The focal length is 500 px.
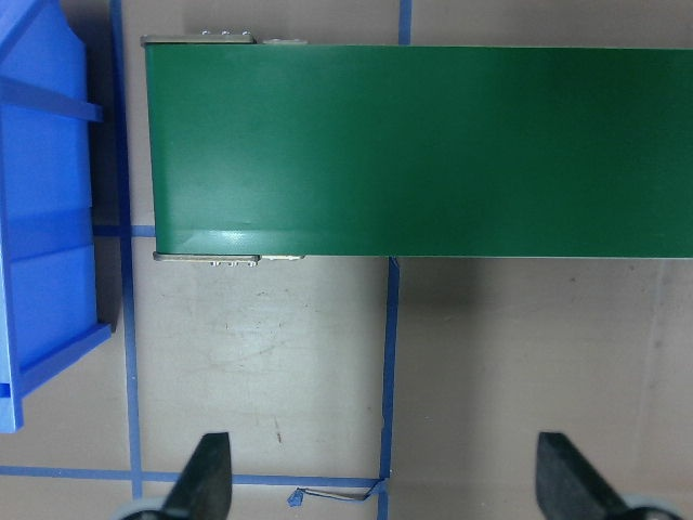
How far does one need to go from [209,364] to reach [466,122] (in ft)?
1.01

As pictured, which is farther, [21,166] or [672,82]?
[672,82]

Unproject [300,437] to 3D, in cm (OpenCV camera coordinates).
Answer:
(-4.7, 16.7, 48.0)

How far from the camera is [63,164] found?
1.277 feet

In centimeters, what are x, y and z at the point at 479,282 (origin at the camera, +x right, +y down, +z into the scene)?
(11.7, 1.8, 45.4)

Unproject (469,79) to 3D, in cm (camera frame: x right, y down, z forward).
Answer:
(8.6, -13.1, 36.0)

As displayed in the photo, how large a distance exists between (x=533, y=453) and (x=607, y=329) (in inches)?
5.40

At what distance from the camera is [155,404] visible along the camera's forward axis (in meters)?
0.47

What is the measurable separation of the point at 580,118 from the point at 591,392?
257 mm

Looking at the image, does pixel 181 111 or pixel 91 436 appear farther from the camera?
pixel 91 436

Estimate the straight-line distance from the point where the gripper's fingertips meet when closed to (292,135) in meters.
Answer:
0.26

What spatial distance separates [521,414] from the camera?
47.4 centimetres

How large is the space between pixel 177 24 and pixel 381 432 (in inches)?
15.96

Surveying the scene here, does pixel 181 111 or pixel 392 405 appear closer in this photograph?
pixel 181 111

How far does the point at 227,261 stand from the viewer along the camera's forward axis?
1.254 feet

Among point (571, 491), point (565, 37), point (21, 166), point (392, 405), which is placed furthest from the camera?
point (392, 405)

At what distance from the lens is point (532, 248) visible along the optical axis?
1.242ft

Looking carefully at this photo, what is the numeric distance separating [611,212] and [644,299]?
5.10 inches

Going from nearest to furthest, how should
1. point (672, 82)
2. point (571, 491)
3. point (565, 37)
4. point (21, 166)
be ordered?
point (571, 491)
point (21, 166)
point (672, 82)
point (565, 37)

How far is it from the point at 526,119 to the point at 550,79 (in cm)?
3.2

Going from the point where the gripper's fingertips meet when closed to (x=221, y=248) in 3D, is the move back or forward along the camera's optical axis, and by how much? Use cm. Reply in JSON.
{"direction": "forward", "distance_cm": 22.0}

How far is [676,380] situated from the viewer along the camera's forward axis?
0.47 meters

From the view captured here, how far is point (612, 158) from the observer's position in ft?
1.21

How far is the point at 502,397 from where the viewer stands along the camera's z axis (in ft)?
1.55

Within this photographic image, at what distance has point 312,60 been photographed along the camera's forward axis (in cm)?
35.8

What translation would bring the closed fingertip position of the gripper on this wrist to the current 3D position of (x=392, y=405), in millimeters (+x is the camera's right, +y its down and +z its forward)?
(28, 78, 313)

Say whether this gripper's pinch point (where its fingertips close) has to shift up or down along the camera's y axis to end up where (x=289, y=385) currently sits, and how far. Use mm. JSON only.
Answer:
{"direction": "down", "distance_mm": 58}
